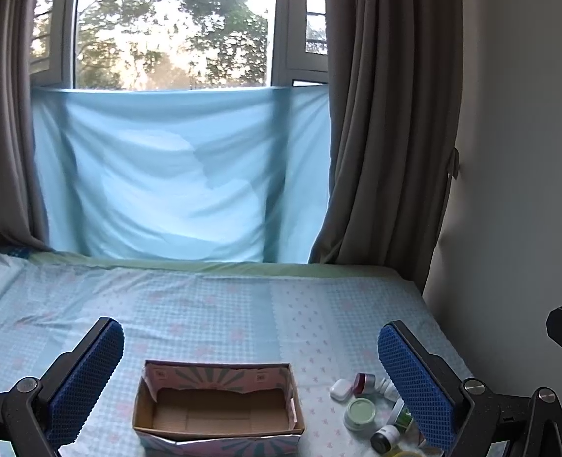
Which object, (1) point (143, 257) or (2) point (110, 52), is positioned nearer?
(2) point (110, 52)

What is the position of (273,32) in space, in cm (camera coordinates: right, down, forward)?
(-1.1, -74.6, 98.4)

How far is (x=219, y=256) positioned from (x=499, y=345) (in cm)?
118.9

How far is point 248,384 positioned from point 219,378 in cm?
6.6

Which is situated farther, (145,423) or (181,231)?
(181,231)

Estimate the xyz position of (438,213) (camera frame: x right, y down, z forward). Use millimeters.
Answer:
(602, -61, 1051)

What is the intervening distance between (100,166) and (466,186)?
1442mm

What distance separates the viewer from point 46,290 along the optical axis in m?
0.811

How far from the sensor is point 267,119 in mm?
1110

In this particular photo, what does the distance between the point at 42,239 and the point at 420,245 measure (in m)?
1.664

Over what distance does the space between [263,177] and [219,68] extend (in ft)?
1.556

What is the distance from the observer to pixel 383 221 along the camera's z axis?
1117 millimetres

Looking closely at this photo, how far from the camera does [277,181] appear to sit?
1.224 meters

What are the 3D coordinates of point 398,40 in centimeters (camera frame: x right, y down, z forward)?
(40.3, -61.7, 81.2)

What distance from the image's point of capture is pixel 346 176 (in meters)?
1.005

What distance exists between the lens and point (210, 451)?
451 mm

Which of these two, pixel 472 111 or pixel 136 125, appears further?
pixel 136 125

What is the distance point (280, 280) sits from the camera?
1.027 meters

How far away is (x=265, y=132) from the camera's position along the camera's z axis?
1129 mm

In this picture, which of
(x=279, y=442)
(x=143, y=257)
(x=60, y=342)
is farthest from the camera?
(x=143, y=257)

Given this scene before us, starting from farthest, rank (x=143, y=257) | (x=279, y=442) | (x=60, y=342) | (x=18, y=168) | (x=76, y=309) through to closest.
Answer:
(x=143, y=257) > (x=18, y=168) > (x=76, y=309) > (x=60, y=342) > (x=279, y=442)

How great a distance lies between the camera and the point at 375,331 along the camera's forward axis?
0.834 meters

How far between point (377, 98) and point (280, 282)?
0.687 metres
